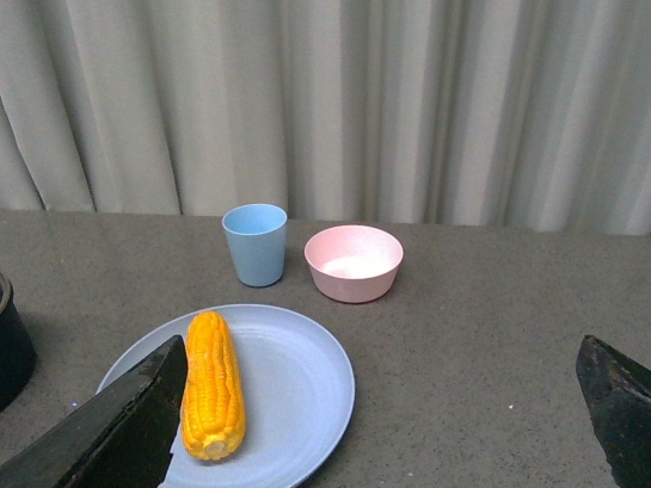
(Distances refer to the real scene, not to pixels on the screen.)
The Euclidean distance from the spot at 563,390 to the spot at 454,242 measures 28.4 centimeters.
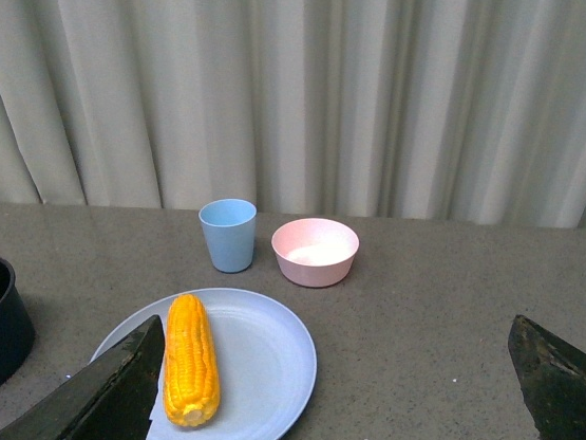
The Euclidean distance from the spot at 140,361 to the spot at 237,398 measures 34.7 centimeters.
